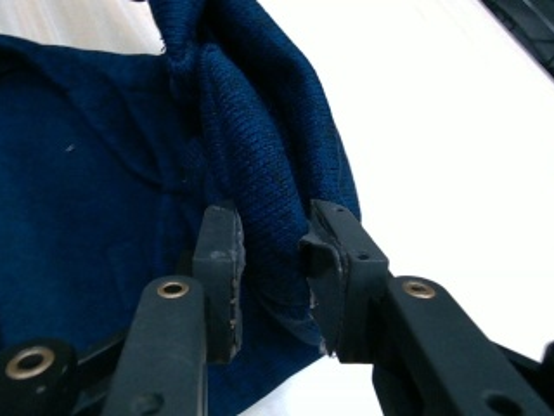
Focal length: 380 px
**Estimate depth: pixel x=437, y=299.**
Around 72 mm.

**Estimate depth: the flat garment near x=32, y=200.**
Around 176 mm.

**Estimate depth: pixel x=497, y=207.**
Around 306 mm.

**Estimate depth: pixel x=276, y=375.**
Around 174 mm.

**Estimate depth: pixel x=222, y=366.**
Around 172 mm.

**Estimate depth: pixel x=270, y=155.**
Around 101 mm.

